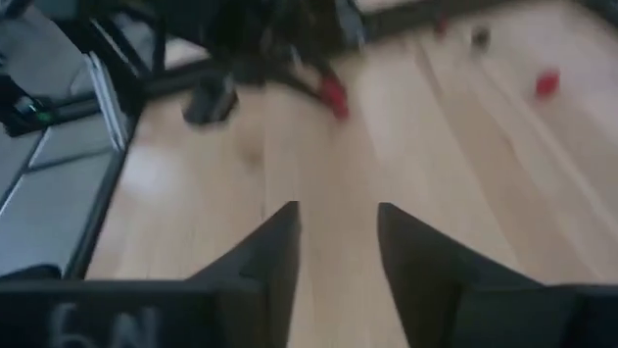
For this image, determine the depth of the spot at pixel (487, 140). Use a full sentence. The camera depth at the spot at pixel (487, 140) is 36.5 centimetres.
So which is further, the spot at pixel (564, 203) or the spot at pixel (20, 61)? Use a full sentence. In terms of distance to the camera, between the spot at pixel (564, 203) and the spot at pixel (20, 61) the larger belongs to the spot at pixel (20, 61).
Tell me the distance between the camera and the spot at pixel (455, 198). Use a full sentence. From the viewpoint of this photo, the spot at pixel (455, 198) is 33.2 centimetres away.
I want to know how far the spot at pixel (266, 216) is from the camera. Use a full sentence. Measured from the camera, the spot at pixel (266, 216) is 37.7 centimetres away.
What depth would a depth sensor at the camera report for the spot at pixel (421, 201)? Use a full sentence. The range from the camera to the spot at pixel (421, 201) is 33.9 centimetres.
